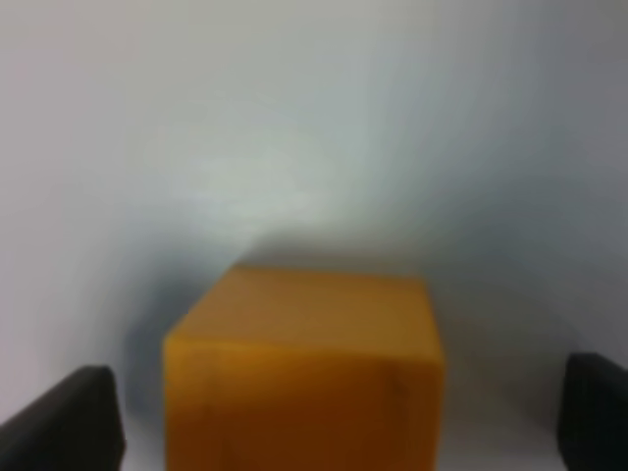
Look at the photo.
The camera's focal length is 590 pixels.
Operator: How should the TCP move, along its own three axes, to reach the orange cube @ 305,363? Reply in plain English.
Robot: Shift 0.6 cm to the left, 2.4 cm up and 2.6 cm back.
